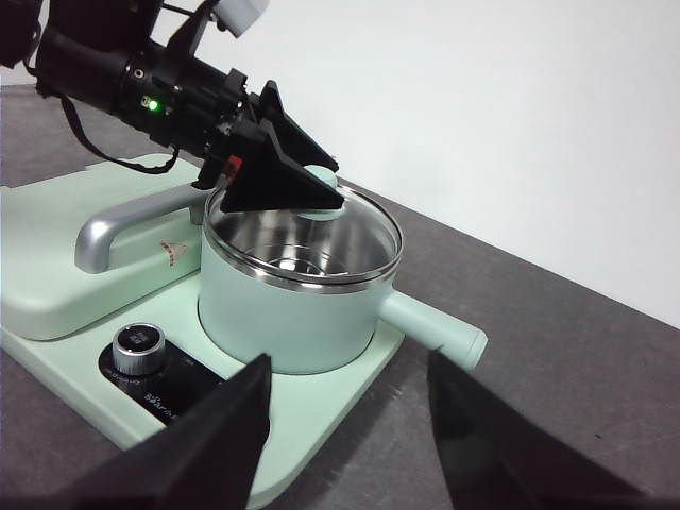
With left and right reversed by mistake, which of the knob or the lid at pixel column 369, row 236 would be picked as 'the one on the right'?
the knob

Exchanging the knob with the lid, does the knob travel toward the image's left or right side?
right

